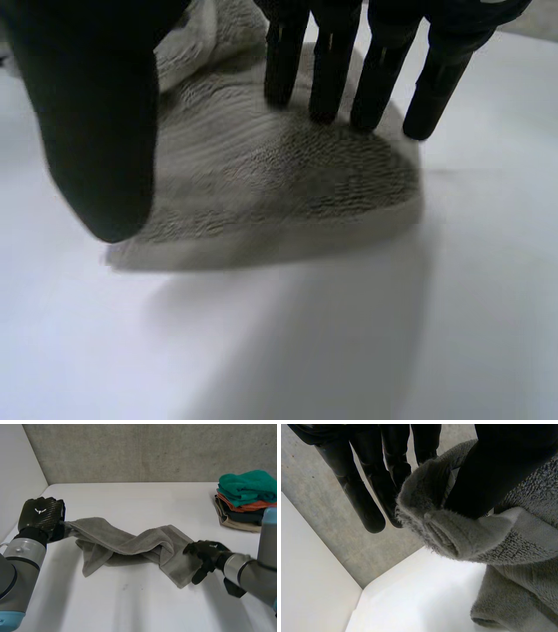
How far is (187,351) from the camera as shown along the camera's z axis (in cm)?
13.2

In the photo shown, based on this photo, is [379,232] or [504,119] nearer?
[379,232]

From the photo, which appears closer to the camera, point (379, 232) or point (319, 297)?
point (319, 297)

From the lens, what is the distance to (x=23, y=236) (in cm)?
17.1

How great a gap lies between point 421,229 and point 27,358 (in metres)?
0.189

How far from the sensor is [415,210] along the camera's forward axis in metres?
0.199

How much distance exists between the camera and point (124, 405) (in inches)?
4.70

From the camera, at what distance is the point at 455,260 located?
17.2cm

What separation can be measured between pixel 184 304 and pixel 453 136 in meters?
0.238

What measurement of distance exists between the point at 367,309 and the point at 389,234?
5.0 cm

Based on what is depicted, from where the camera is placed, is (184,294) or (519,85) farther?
(519,85)

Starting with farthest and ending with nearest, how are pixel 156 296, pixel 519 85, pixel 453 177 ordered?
1. pixel 519 85
2. pixel 453 177
3. pixel 156 296

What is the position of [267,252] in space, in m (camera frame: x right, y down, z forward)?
(-0.004, 0.022, 0.170)

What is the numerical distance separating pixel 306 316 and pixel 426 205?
10.8 cm

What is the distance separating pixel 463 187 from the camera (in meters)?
0.219

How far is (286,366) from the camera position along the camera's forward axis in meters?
0.129

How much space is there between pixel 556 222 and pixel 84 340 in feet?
0.827

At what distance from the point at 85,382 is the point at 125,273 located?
4.7 centimetres

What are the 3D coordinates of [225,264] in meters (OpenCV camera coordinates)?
(-0.024, 0.027, 0.164)

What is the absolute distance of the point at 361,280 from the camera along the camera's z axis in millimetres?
161

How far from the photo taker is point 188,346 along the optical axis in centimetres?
13.4

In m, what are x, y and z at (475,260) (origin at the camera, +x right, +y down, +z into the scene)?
(0.102, 0.027, 0.174)

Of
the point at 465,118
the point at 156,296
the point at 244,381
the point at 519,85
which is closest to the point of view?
the point at 244,381
